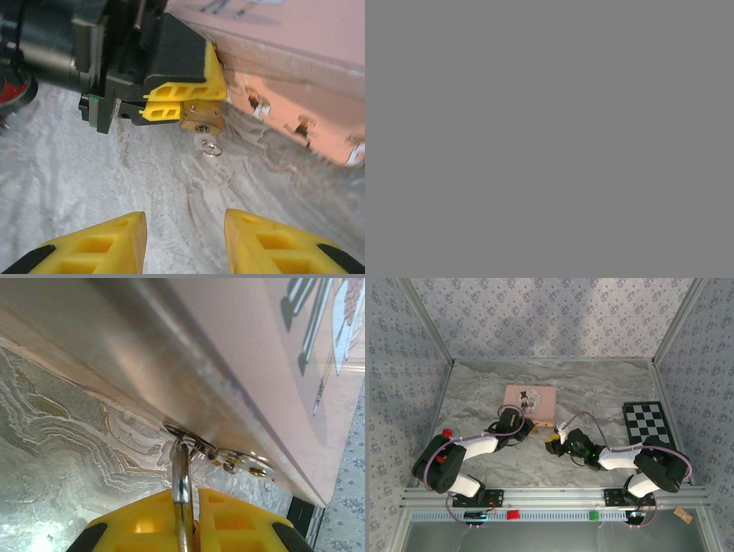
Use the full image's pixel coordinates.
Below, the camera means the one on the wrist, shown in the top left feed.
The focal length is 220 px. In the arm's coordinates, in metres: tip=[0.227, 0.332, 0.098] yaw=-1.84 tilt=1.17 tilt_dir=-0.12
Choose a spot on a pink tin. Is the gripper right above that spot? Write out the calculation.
Pink tin: pixel (285, 34)
Going straight down, the gripper lands at: (225, 259)
Error right in the picture ≈ 0.070 m
Error up in the picture ≈ 0.101 m
Picture right, in the arm's axes = (cos(yaw), sin(yaw)) = (cos(-1.84), sin(-1.84)) = (-0.266, -0.964)
Picture up, in the arm's axes = (-sin(yaw), cos(yaw)) = (0.964, -0.266)
Move = error right × picture right + error up × picture up = 0.070 × (-0.266, -0.964) + 0.101 × (0.964, -0.266) = (0.079, -0.094) m
Goal = tip + move = (0.227, 0.332) + (0.079, -0.094) = (0.306, 0.238) m
Length of the move = √(0.079² + (-0.094)²) = 0.123 m
Lined up (within 0.02 m)? 0.123 ≥ 0.02, so no
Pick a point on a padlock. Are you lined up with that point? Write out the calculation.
Padlock: pixel (203, 117)
Going straight down, the gripper lands at: (225, 259)
Error right in the picture ≈ 0.008 m (measured in the arm's xy plane; from this camera angle, the point appears left of the landing spot)
Error up in the picture ≈ 0.073 m
Picture right, in the arm's axes = (cos(yaw), sin(yaw)) = (cos(-1.84), sin(-1.84)) = (-0.266, -0.964)
Picture up, in the arm's axes = (-sin(yaw), cos(yaw)) = (0.964, -0.266)
Move = error right × picture right + error up × picture up = 0.008 × (-0.266, -0.964) + 0.073 × (0.964, -0.266) = (0.068, -0.027) m
Goal = tip + move = (0.227, 0.332) + (0.068, -0.027) = (0.295, 0.305) m
Length of the move = √(0.068² + (-0.027)²) = 0.073 m
Lined up (within 0.02 m)? 0.073 ≥ 0.02, so no
